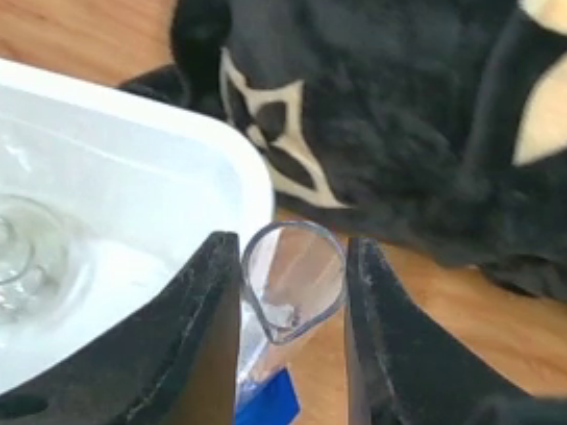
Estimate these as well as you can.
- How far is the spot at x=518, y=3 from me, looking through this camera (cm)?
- Approx. 37.6 cm.
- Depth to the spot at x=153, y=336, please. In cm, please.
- Approx. 9.7 cm.
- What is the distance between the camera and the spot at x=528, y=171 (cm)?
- Approx. 42.3 cm.
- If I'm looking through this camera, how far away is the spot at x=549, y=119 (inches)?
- Approx. 15.9 in.
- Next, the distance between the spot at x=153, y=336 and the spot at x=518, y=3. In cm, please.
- Approx. 32.8 cm.
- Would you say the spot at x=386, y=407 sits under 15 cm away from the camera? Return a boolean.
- True
